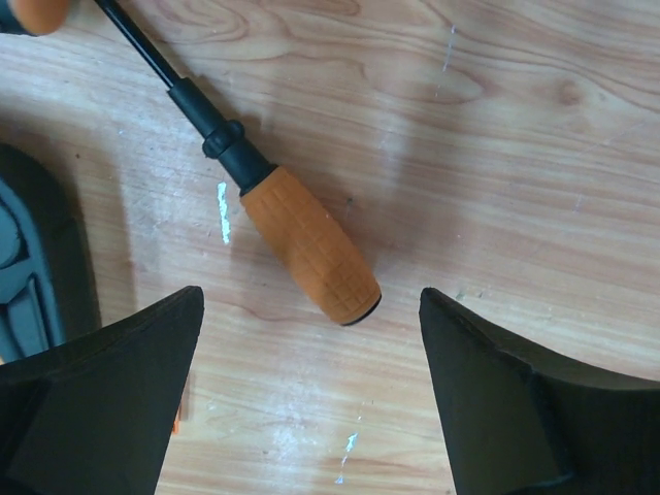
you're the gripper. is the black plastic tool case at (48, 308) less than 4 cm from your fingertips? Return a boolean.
False
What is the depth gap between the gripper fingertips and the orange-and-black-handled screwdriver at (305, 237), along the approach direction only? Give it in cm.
1.1 cm
